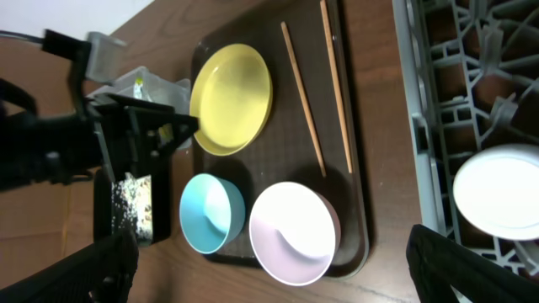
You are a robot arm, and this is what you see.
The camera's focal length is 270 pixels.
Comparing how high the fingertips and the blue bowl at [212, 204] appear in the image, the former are lower.
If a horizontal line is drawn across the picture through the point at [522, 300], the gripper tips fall above it.
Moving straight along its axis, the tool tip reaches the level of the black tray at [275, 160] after 28.6 centimetres.
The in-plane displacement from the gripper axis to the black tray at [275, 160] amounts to 1.1 centimetres to the right and 10.8 centimetres down.
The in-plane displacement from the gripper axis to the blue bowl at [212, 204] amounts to 9.6 centimetres to the left and 21.0 centimetres down.
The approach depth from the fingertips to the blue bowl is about 31.6 centimetres.
